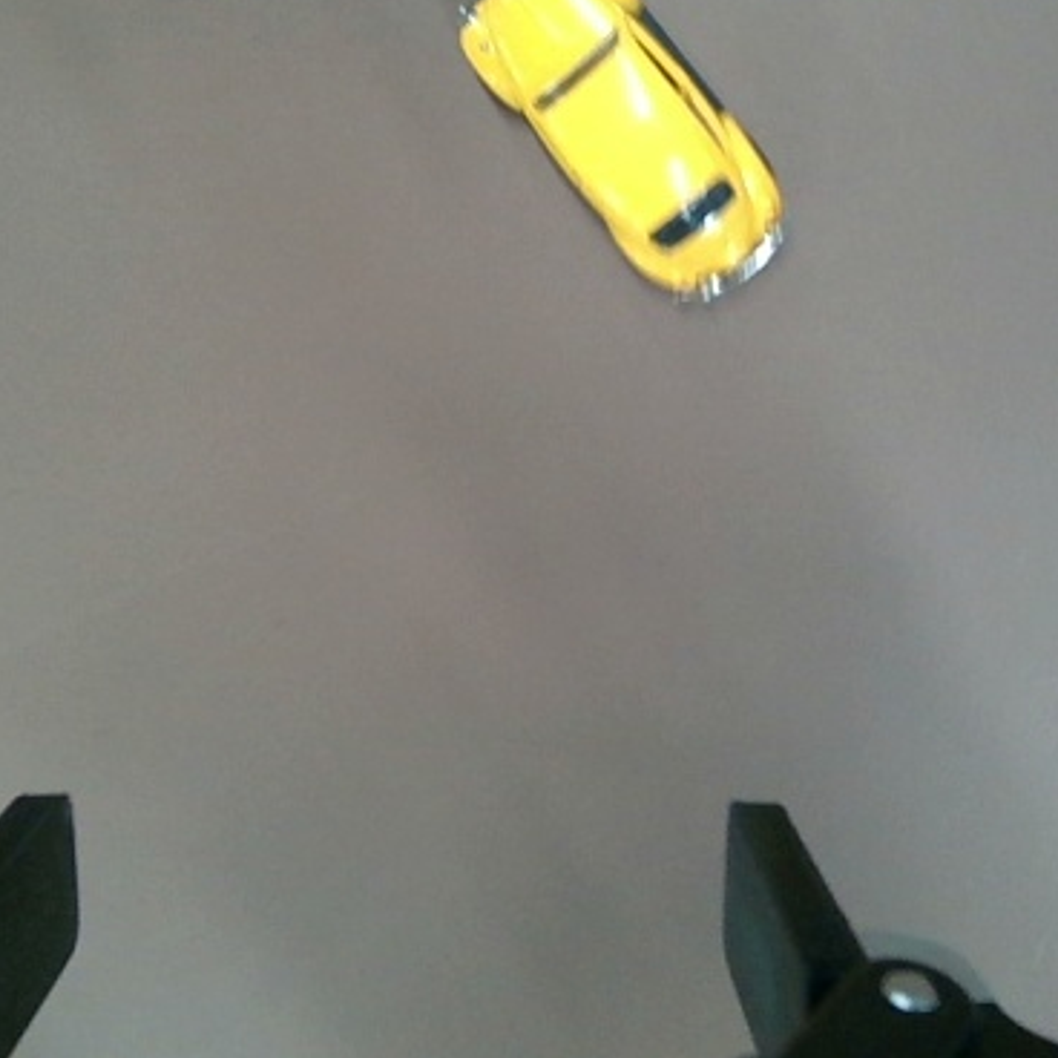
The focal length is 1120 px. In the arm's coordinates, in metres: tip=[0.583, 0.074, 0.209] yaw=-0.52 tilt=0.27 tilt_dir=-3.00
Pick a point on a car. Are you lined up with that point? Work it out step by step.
Car: at (564, 41)
Where the gripper would land: (577, 435)
Gap right in the picture ≈ 0.000 m
Gap up in the picture ≈ 0.117 m
Picture right, in the arm's axes = (cos(yaw), sin(yaw)) = (cos(-0.52), sin(-0.52)) = (0.868, -0.497)
Picture up, in the arm's axes = (-sin(yaw), cos(yaw)) = (0.497, 0.868)
Move = gap right × picture right + gap up × picture up = 0.000 × (0.868, -0.497) + 0.117 × (0.497, 0.868) = (0.058, 0.102) m
Target = tip + move = (0.583, 0.074) + (0.058, 0.102) = (0.641, 0.176) m
Distance to move = √(0.058² + 0.102²) = 0.117 m
Lined up (within 0.02 m)? 0.117 ≥ 0.02, so no
